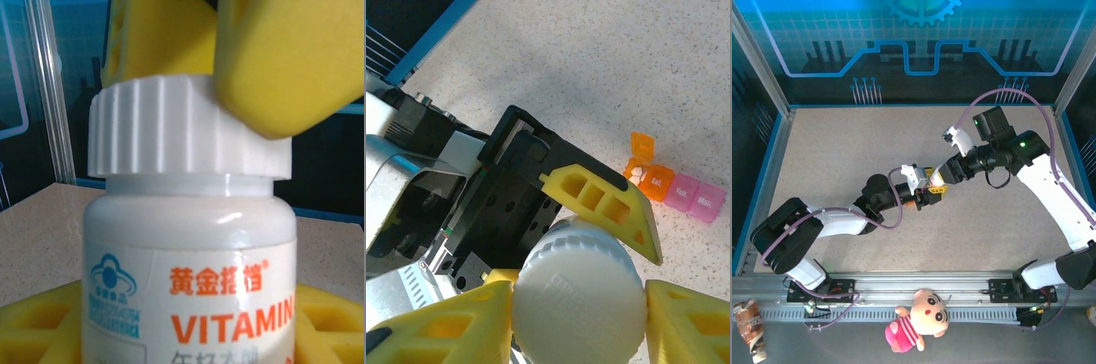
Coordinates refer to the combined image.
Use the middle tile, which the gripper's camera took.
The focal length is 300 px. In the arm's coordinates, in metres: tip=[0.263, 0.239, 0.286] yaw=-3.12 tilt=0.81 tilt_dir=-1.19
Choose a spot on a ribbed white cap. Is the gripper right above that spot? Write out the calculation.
Ribbed white cap: pixel (580, 292)
Going straight down, the gripper lands at: (578, 295)
Error right in the picture ≈ 0.004 m
Error up in the picture ≈ 0.002 m
Picture right, in the arm's axes = (cos(yaw), sin(yaw)) = (cos(-3.12), sin(-3.12)) = (-1.000, -0.022)
Picture up, in the arm's axes = (-sin(yaw), cos(yaw)) = (0.022, -1.000)
Move = error right × picture right + error up × picture up = 0.004 × (-1.000, -0.022) + 0.002 × (0.022, -1.000) = (-0.004, -0.002) m
Target = tip + move = (0.263, 0.239) + (-0.004, -0.002) = (0.259, 0.237) m
Length of the move = √((-0.004)² + (-0.002)²) = 0.004 m
Lined up (within 0.02 m)? 0.004 < 0.02, so yes
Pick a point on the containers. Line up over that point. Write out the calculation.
Containers: pixel (675, 190)
Going straight down, the gripper lands at: (578, 295)
Error right in the picture ≈ 0.025 m
Error up in the picture ≈ 0.094 m
Picture right, in the arm's axes = (cos(yaw), sin(yaw)) = (cos(-3.12), sin(-3.12)) = (-1.000, -0.022)
Picture up, in the arm's axes = (-sin(yaw), cos(yaw)) = (0.022, -1.000)
Move = error right × picture right + error up × picture up = 0.025 × (-1.000, -0.022) + 0.094 × (0.022, -1.000) = (-0.023, -0.095) m
Target = tip + move = (0.263, 0.239) + (-0.023, -0.095) = (0.240, 0.144) m
Length of the move = √((-0.023)² + (-0.095)²) = 0.098 m
Lined up before moving (within 0.02 m)? 0.098 ≥ 0.02, so no
